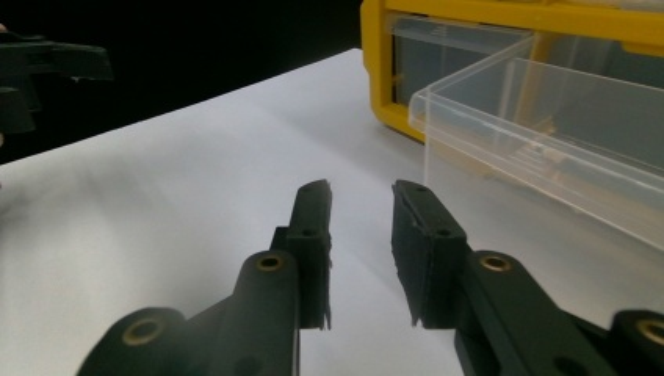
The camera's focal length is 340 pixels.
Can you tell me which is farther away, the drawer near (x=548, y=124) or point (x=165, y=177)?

point (x=165, y=177)

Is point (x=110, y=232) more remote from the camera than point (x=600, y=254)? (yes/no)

yes

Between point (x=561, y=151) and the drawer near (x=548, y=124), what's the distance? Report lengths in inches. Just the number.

4.9

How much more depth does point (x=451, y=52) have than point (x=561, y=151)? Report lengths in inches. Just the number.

5.6

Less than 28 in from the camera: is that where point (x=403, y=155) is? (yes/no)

yes

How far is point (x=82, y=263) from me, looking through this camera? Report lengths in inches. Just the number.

9.3

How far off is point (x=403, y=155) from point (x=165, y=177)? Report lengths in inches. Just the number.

8.5

